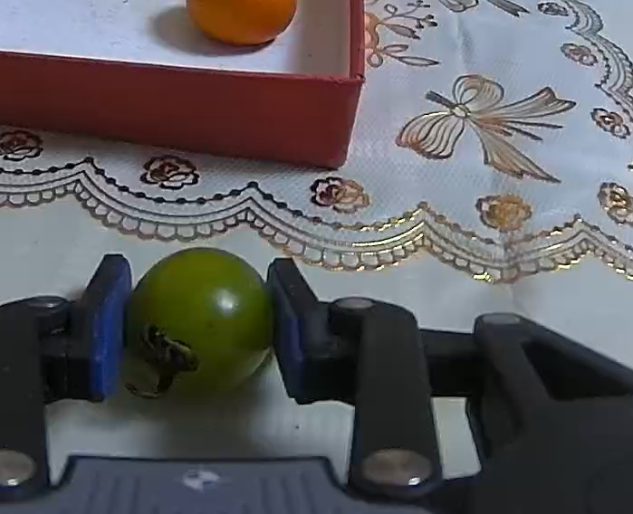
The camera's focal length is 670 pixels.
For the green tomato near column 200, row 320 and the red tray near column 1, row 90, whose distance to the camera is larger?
the red tray
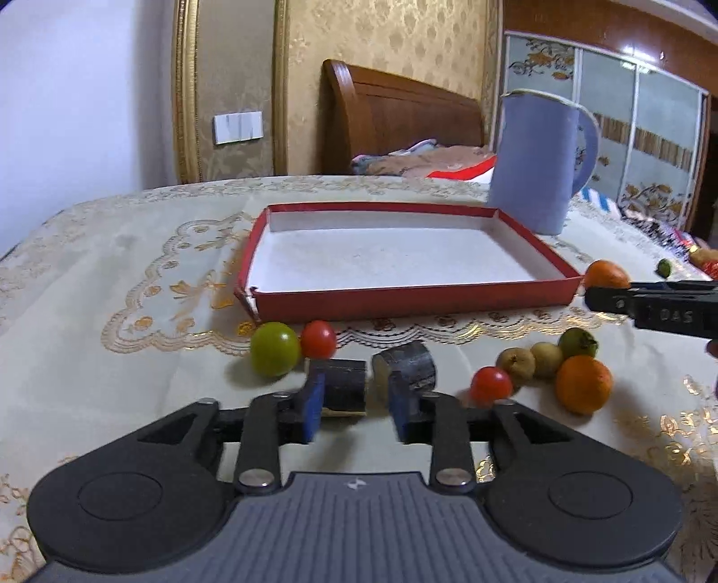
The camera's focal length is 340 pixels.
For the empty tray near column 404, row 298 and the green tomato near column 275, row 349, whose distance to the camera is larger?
the empty tray
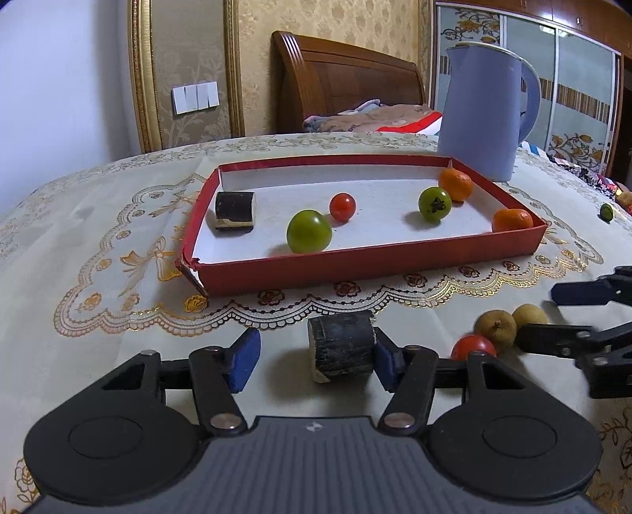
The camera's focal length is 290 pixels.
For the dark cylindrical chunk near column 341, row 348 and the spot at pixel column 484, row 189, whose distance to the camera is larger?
the spot at pixel column 484, row 189
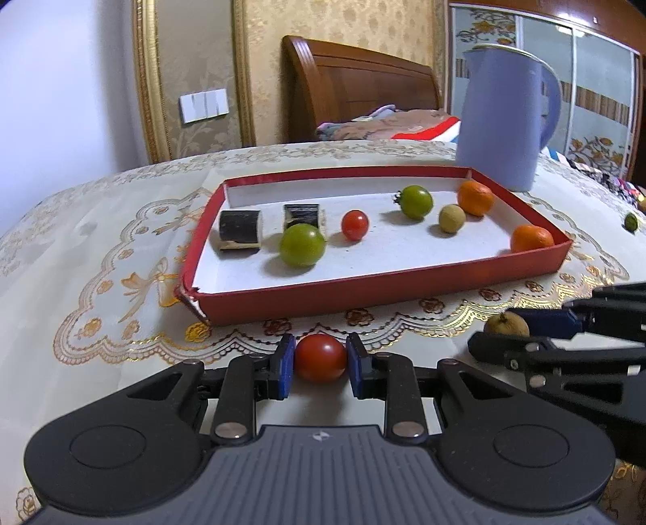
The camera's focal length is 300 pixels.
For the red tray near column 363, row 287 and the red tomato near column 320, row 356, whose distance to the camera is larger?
the red tray
